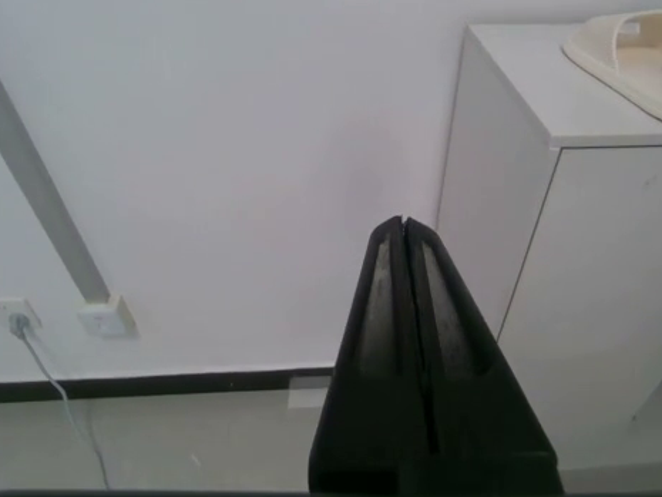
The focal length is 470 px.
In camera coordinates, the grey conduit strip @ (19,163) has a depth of 60.9 cm.
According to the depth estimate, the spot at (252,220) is 69.3 cm from the camera.
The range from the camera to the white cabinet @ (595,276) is 41.1 cm.
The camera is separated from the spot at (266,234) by 71.1 cm.
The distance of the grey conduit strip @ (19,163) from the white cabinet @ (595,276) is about 68.1 cm.
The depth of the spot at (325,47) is 54.2 cm.
